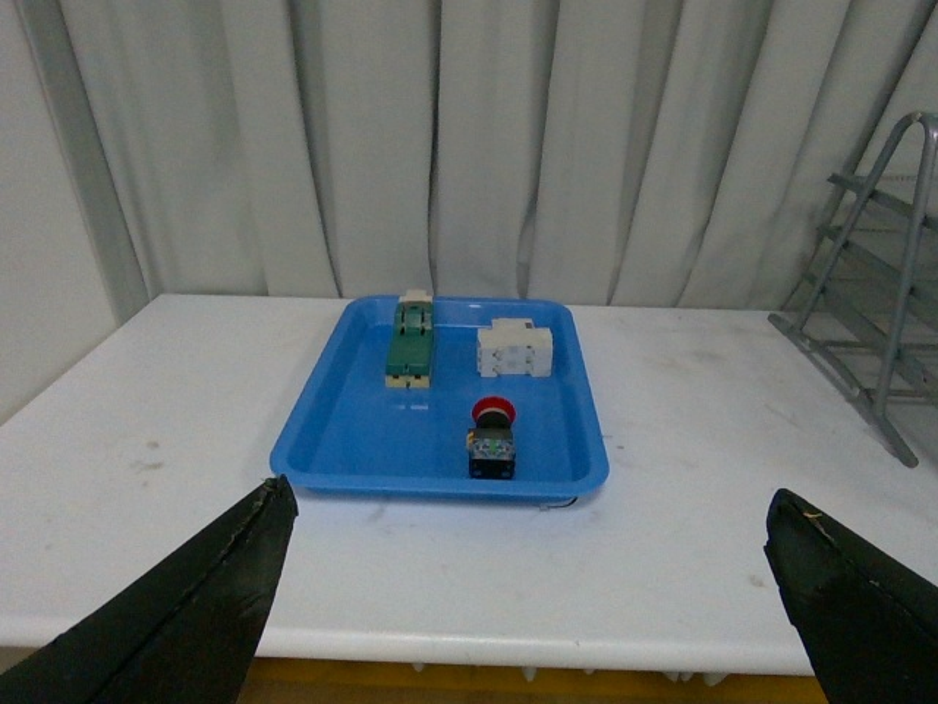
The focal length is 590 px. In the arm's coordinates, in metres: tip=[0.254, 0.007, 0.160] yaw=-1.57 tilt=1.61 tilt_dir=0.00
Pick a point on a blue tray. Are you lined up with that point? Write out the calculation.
Blue tray: pixel (345, 442)
Where the gripper would land, going straight down: below the picture
Offset right in the picture ≈ -0.111 m
Offset up in the picture ≈ 0.344 m
Picture right, in the arm's axes = (cos(yaw), sin(yaw)) = (cos(-1.57), sin(-1.57)) = (0.001, -1.000)
Picture up, in the arm's axes = (-sin(yaw), cos(yaw)) = (1.000, 0.001)
Move = offset right · picture right + offset up · picture up = -0.111 · (0.001, -1.000) + 0.344 · (1.000, 0.001) = (0.344, 0.111) m
New position = tip + move = (0.254, 0.007) + (0.344, 0.111) = (0.598, 0.118) m
Length of the move = √(0.344² + 0.111²) = 0.361 m
Lined up (within 0.02 m)? 0.361 ≥ 0.02, so no
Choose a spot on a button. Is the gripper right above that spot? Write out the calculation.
Button: pixel (494, 437)
Where the gripper would land, going straight down: below the picture
Offset right in the picture ≈ 0.018 m
Offset up in the picture ≈ 0.308 m
Picture right, in the arm's axes = (cos(yaw), sin(yaw)) = (cos(-1.57), sin(-1.57)) = (0.001, -1.000)
Picture up, in the arm's axes = (-sin(yaw), cos(yaw)) = (1.000, 0.001)
Move = offset right · picture right + offset up · picture up = 0.018 · (0.001, -1.000) + 0.308 · (1.000, 0.001) = (0.308, -0.018) m
New position = tip + move = (0.254, 0.007) + (0.308, -0.018) = (0.562, -0.011) m
Length of the move = √(0.308² + (-0.018)²) = 0.309 m
Lined up (within 0.02 m)? 0.309 ≥ 0.02, so no
